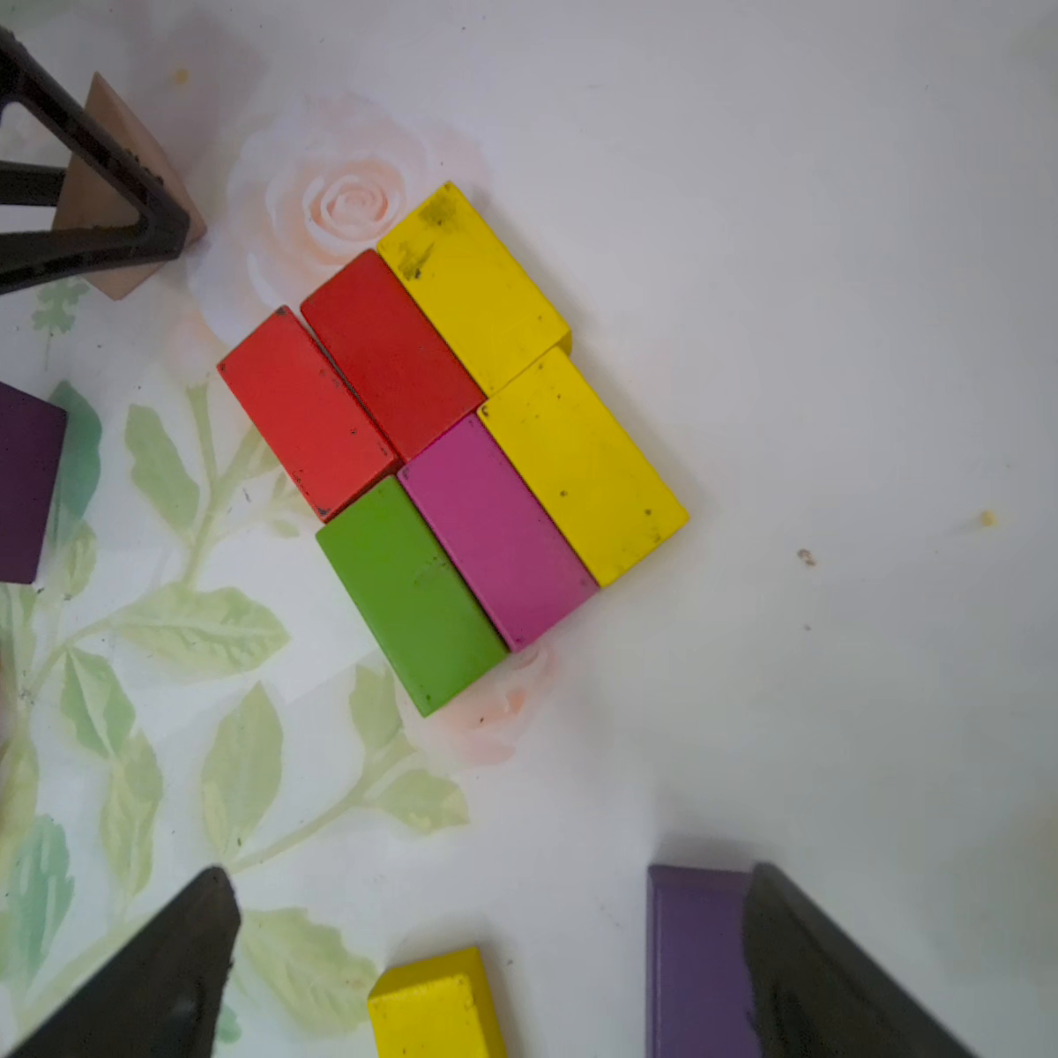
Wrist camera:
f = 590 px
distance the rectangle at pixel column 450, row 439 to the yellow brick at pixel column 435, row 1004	143 mm.
